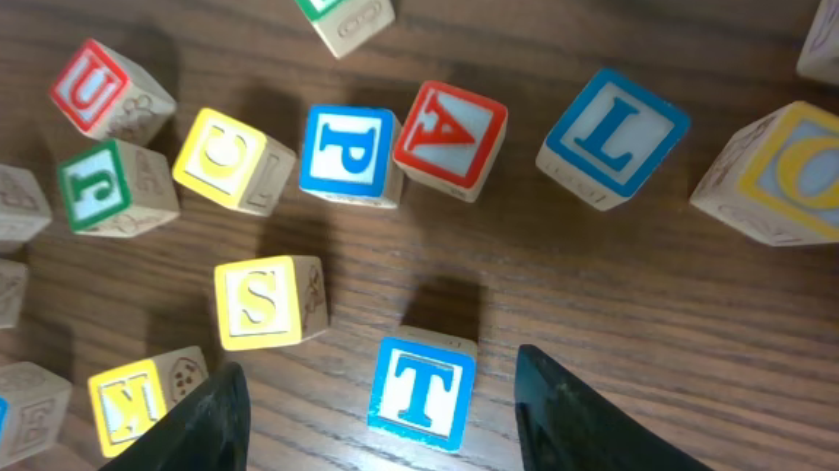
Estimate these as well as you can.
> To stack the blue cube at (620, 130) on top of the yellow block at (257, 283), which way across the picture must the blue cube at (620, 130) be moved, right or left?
Left.
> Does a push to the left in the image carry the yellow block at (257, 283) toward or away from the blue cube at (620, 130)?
Away from.
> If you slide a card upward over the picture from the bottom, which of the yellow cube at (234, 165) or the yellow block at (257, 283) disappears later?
The yellow cube.
